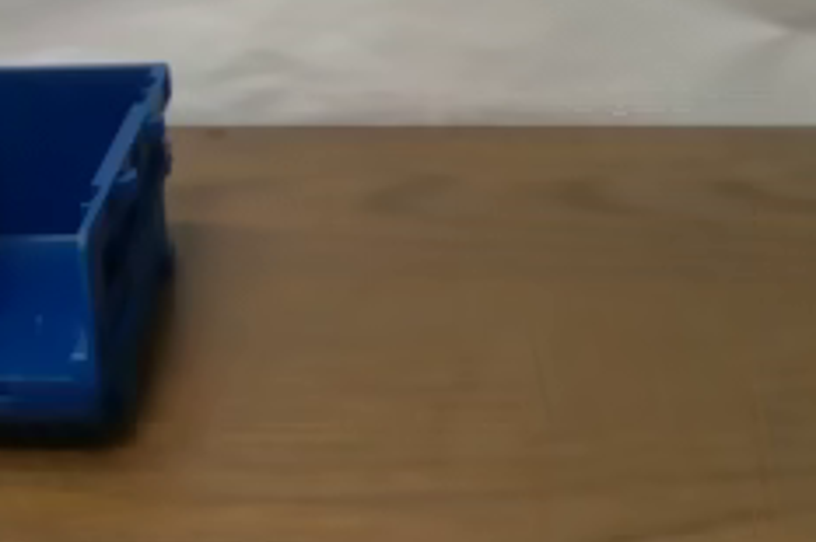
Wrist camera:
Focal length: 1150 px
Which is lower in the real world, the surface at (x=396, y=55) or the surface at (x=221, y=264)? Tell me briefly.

It's the surface at (x=221, y=264).

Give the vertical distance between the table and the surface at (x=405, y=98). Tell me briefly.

Its height is 0.020 m.

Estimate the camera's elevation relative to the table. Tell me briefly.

It's 0.246 m up.

